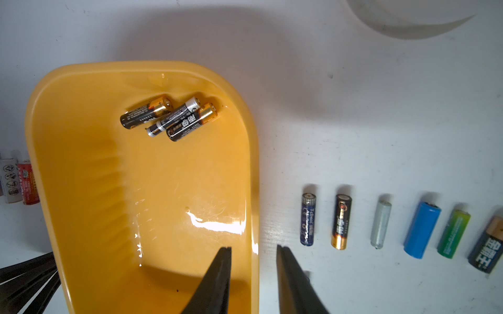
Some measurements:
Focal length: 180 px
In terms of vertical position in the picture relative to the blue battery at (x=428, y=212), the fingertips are further down.
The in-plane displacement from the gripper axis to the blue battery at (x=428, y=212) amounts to 15.7 cm right and 2.4 cm down.
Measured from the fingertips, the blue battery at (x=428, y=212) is 16.8 cm away.
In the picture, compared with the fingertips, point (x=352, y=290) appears lower.
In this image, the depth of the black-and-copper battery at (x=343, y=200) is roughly 16.3 cm.
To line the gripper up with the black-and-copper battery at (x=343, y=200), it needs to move 8.4 cm right.
